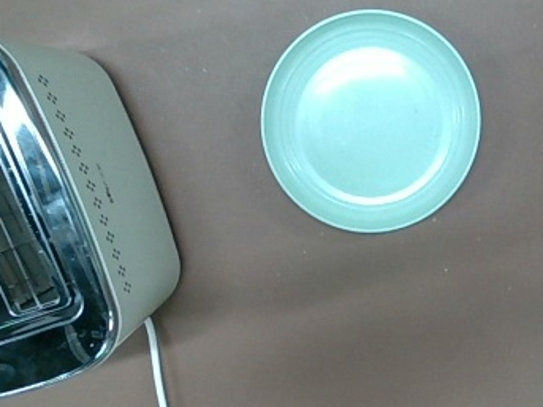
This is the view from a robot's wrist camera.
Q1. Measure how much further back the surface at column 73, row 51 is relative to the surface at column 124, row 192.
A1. 8.4cm

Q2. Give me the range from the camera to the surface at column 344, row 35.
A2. 55.5cm

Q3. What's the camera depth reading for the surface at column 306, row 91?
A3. 57.3cm

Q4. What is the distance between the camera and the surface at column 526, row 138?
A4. 55.9cm

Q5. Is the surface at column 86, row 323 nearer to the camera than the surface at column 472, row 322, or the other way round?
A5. the surface at column 86, row 323

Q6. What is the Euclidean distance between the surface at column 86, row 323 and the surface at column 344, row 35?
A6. 32.4cm

